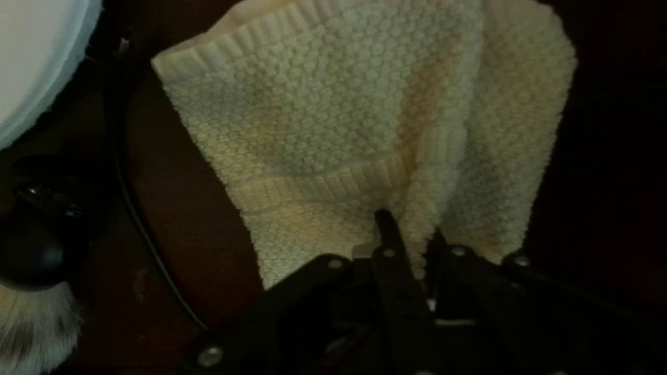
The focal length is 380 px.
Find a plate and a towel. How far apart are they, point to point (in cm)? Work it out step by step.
Plate: pixel (36, 57), depth ≈ 13.3 cm
Towel: pixel (322, 114), depth ≈ 15.3 cm
Gap in the image plane ≈ 10.0 cm
Depth gap = 15.3 - 13.3 = 2.0 cm
Total distance = √(gap in the image plane² + depth gap²) = √(10.0² + 2.0²) = 10.2 cm
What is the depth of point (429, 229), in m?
0.14
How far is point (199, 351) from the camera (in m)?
0.09
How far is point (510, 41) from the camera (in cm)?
13.9
